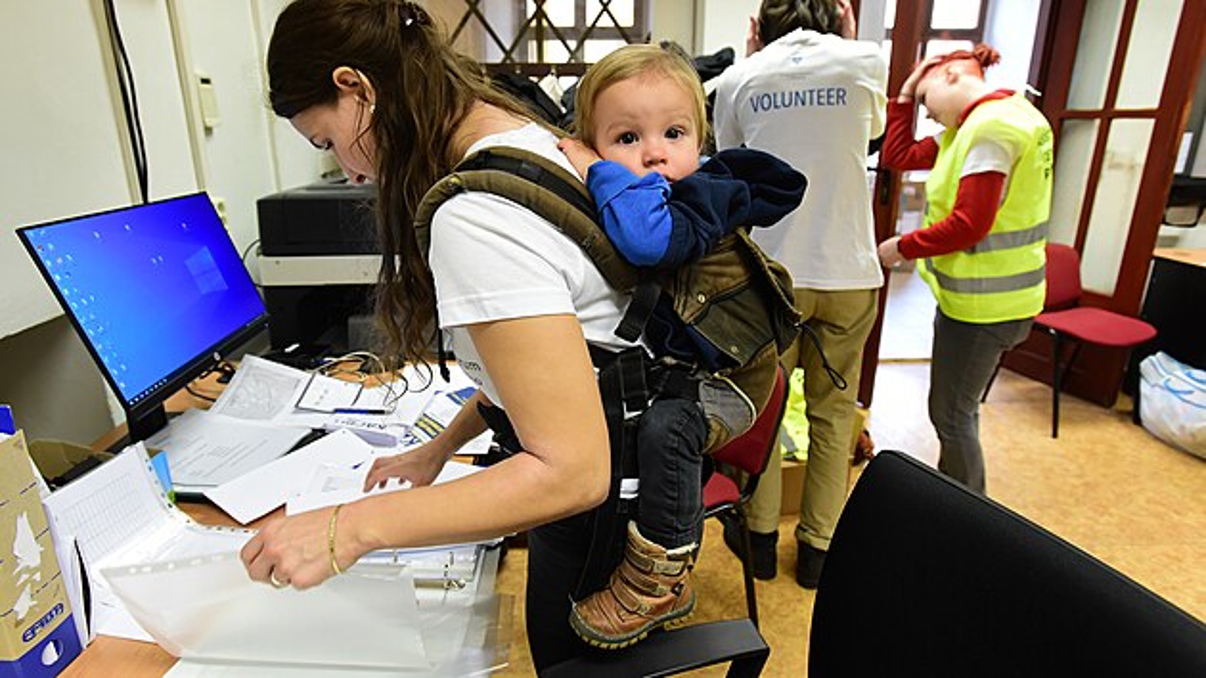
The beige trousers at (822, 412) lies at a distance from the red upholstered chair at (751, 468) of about 1.9 feet.
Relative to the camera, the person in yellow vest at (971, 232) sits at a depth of 8.1 feet.
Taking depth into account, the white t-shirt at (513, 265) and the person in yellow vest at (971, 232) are 6.0 feet apart.
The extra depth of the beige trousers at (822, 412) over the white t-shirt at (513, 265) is 4.9 feet.
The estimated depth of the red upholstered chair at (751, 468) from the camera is 7.0 feet.
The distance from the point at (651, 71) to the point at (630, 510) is 2.4 feet.
